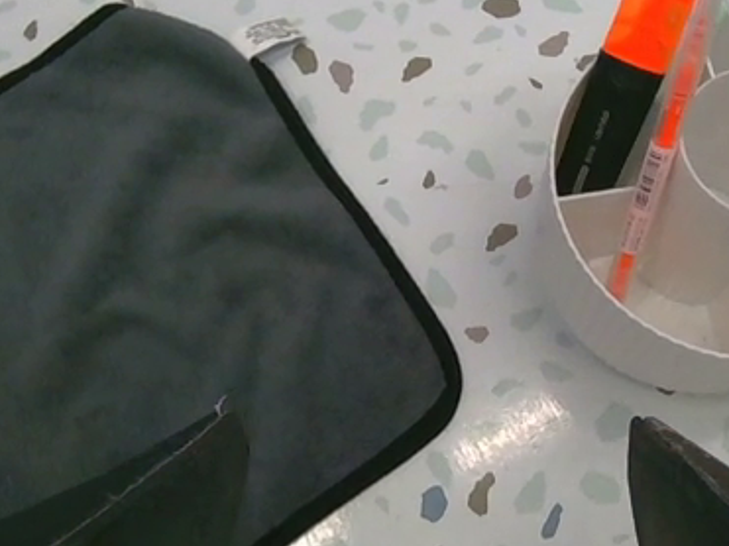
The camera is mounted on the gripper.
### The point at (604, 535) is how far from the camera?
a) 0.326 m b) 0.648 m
a) 0.326 m

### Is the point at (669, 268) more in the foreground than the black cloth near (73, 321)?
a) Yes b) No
a) Yes

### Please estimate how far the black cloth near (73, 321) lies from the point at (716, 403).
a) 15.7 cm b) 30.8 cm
b) 30.8 cm

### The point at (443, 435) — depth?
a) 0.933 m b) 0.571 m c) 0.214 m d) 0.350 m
d) 0.350 m

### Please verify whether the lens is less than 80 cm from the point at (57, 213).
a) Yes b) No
a) Yes

